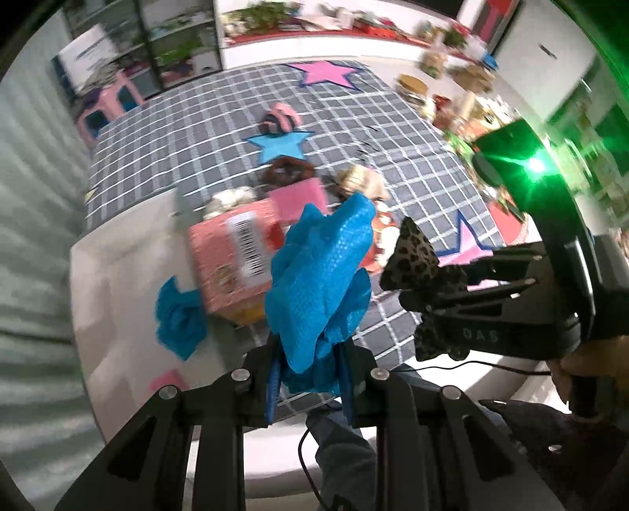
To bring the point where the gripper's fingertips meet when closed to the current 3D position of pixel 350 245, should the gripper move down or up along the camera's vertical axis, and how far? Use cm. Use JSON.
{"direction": "up", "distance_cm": 4.3}

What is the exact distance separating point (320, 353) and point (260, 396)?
3.2 cm

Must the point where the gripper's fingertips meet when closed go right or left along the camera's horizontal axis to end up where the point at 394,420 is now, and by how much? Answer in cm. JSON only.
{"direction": "right", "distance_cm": 2.4}

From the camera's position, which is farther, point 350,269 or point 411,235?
point 411,235

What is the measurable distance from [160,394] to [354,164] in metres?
0.405

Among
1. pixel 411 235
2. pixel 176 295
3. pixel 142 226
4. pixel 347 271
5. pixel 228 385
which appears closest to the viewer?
pixel 228 385

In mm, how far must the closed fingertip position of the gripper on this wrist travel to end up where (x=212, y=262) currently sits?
102

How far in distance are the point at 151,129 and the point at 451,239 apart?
652 millimetres

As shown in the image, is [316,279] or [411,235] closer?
[316,279]

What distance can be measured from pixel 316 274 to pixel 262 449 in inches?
35.18

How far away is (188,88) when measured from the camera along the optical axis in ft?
1.408

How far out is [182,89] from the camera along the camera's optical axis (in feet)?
1.406

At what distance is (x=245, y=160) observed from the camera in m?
0.374

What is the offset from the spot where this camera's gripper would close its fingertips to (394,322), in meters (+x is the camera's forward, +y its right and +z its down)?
(0.175, 0.111, 0.039)

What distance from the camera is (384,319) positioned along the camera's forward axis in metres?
0.305

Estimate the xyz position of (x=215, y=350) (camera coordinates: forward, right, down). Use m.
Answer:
(0.284, -0.124, 0.108)

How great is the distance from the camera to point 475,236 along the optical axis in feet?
1.184

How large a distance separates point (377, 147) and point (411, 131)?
11.9 centimetres

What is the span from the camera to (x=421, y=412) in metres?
0.064

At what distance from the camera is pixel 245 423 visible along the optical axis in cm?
6.3

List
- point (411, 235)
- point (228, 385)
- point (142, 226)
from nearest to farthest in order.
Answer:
point (228, 385) → point (411, 235) → point (142, 226)

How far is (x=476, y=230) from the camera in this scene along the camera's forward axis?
0.365 m

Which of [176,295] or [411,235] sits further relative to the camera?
[176,295]

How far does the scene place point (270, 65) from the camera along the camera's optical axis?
46.1 cm

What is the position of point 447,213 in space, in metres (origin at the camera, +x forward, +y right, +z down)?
(0.366, 0.238, -0.093)

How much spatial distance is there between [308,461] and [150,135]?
1.091 m

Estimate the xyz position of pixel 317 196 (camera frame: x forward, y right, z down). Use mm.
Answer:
(277, 8, -83)
